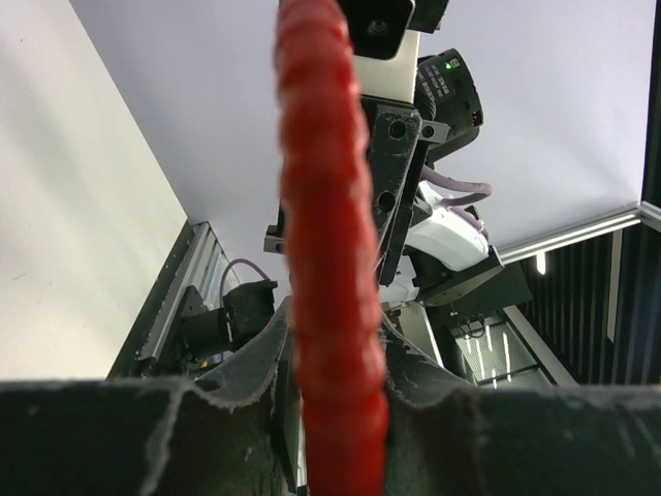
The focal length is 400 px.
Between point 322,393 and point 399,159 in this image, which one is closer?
point 322,393

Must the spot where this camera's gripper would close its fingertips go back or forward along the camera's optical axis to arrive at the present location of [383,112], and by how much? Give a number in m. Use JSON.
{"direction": "forward", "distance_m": 0.031}

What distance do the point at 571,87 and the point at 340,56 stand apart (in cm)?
85.2

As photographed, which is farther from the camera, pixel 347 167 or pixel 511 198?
pixel 511 198

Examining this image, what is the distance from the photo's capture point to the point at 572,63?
72.3 cm

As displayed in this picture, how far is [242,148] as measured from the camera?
74.5cm

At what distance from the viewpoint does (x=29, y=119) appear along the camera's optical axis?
0.41 meters

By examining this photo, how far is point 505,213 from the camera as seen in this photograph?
0.87 meters

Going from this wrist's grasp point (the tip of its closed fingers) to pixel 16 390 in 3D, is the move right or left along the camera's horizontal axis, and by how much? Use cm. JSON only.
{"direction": "left", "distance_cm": 2.5}

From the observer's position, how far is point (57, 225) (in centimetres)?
39.8

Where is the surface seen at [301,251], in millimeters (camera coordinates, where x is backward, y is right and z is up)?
(-62, -6, -1)

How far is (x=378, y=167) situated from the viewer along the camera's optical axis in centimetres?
18.4

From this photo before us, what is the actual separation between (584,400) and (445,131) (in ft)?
0.61

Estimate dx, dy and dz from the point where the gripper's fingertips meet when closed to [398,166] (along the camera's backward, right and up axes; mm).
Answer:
(-36, 30, 56)

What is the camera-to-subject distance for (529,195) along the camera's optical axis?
0.85m

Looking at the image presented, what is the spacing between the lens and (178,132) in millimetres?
718

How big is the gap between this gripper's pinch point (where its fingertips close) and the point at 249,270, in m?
0.76

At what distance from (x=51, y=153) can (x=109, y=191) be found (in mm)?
93

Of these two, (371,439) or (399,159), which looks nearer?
(371,439)

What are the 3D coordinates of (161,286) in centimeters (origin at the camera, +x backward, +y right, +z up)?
(-56.7, -24.8, -5.6)

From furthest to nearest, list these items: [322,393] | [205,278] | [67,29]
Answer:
[205,278] > [67,29] > [322,393]

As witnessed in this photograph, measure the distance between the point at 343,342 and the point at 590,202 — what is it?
3.241ft

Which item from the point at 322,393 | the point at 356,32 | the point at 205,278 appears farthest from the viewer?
the point at 205,278

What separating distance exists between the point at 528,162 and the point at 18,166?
82.2cm

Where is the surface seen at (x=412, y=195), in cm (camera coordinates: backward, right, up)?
(-22.0, 4.1, 2.8)

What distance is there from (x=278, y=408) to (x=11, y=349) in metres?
0.34

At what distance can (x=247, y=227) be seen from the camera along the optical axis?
32.81 inches
